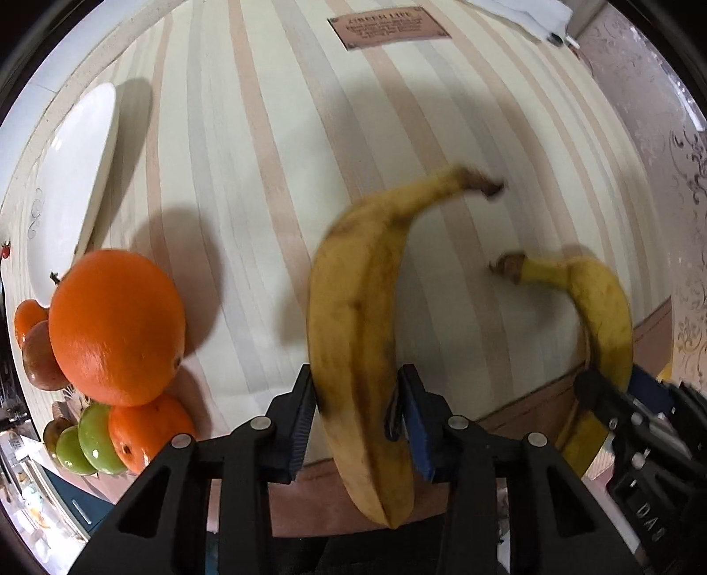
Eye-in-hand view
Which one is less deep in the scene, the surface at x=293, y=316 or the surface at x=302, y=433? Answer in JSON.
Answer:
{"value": "surface at x=302, y=433"}
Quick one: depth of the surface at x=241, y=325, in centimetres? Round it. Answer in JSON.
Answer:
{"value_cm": 13}
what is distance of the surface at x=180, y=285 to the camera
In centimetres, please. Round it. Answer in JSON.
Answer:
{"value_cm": 14}
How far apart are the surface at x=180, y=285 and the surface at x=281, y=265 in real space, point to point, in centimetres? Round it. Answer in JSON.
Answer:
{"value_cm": 7}
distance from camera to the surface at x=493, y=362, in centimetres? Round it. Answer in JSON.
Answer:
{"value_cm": 13}
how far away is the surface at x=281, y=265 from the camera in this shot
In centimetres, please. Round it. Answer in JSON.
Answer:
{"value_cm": 13}
